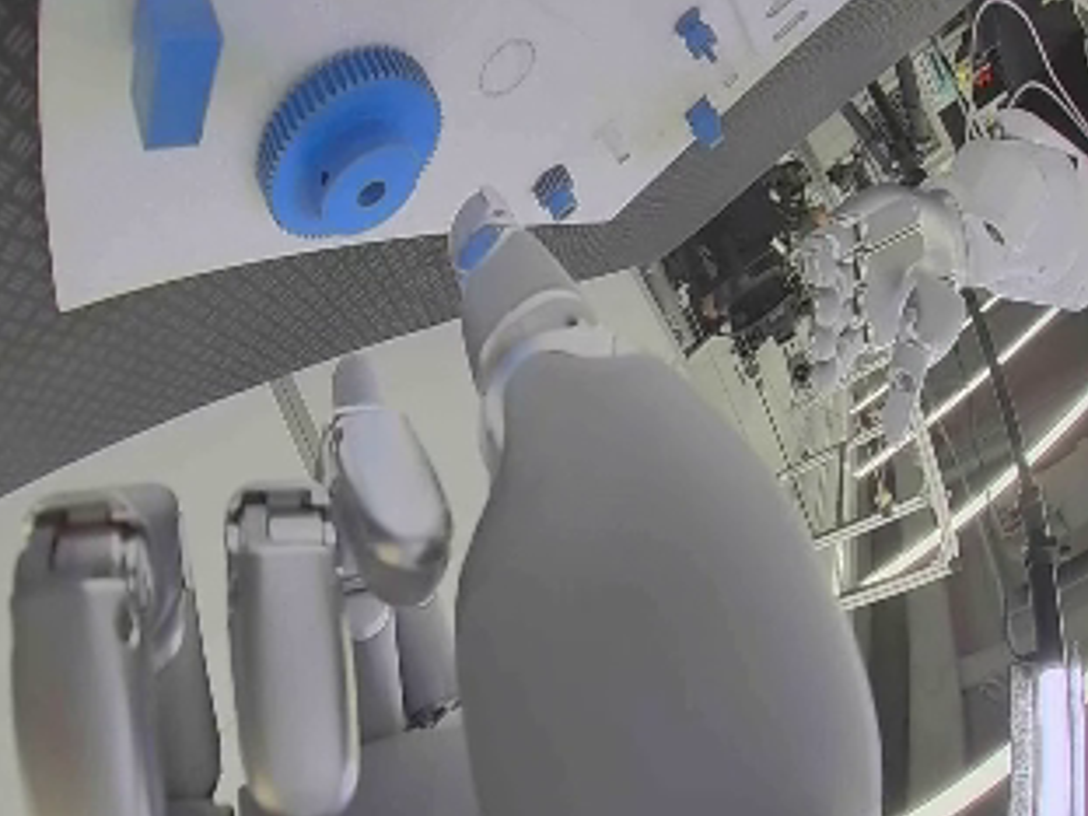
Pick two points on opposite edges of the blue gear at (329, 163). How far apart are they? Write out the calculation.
Real size ≈ 6.0 cm
Edge pixels: (277, 216), (423, 70)
Size in pixels = √((423 − 277)² + (216 − 70)²) = 206 px
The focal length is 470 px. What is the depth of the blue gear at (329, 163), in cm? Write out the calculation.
Depth = focal length × real size ÷ size in pixels = 470 × 6.0 ÷ 206 = 13.7 cm
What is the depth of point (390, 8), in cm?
11.0
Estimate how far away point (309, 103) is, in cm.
11.5
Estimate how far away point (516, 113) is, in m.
0.190
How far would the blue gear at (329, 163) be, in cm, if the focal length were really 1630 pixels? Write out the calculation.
Depth = focal length × real size ÷ size in pixels = 1630 × 6.0 ÷ 206 = 47.5 cm
